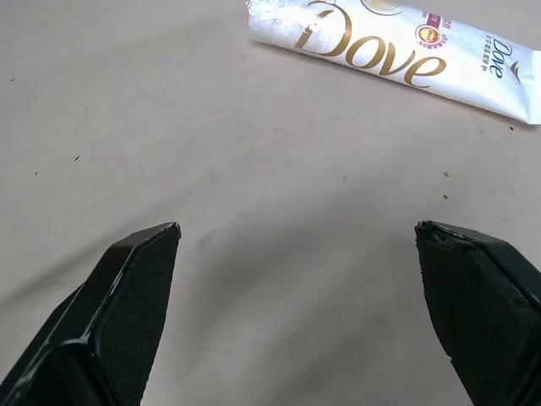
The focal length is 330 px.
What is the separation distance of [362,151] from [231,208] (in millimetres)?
63

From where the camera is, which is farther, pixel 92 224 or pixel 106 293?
pixel 92 224

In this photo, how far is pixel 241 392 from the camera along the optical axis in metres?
0.10

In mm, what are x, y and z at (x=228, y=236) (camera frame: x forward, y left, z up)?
(126, 14, -13)

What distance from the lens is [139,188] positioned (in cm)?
14.0

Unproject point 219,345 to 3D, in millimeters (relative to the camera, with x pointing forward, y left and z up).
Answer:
(106, 15, -46)

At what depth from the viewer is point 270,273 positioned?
11.8cm

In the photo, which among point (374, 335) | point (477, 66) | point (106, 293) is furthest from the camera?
point (477, 66)

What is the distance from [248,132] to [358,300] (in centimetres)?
8.8

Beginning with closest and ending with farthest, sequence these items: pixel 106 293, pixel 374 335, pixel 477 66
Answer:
pixel 106 293 < pixel 374 335 < pixel 477 66

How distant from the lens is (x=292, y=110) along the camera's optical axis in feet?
0.53

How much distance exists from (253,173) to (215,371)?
7.6 cm

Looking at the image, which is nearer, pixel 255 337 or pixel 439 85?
pixel 255 337

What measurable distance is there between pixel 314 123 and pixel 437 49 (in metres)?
0.06

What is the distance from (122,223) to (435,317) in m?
0.11

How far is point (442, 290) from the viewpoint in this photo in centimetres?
8.2

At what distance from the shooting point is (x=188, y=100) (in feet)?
0.55

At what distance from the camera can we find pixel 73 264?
12.3 cm

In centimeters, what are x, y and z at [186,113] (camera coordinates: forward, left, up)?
(16.2, 3.8, 4.3)

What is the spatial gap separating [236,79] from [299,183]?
0.238ft

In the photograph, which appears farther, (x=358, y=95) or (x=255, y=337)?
(x=358, y=95)

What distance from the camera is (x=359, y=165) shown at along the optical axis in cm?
14.3

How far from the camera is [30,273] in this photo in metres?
0.12
